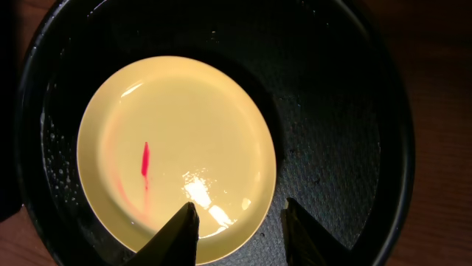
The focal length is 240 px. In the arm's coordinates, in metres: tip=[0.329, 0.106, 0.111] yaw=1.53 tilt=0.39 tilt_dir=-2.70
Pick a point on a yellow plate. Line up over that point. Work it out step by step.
Yellow plate: pixel (175, 145)
Spot straight below the gripper: (258, 162)
Offset right in the image ≈ -0.077 m
Offset up in the image ≈ 0.012 m
Image right, in the arm's axes = (cos(yaw), sin(yaw)) = (cos(1.53), sin(1.53)) = (0.041, 0.999)
Image up, in the arm's axes = (-sin(yaw), cos(yaw)) = (-0.999, 0.041)
Move = offset right × image right + offset up × image up = -0.077 × (0.041, 0.999) + 0.012 × (-0.999, 0.041) = (-0.015, -0.076) m
Goal = tip + move = (0.329, 0.106) + (-0.015, -0.076) = (0.314, 0.030) m
Length of the move = √((-0.015)² + (-0.076)²) = 0.077 m
Lined up before moving (within 0.02 m)? 0.077 ≥ 0.02, so no
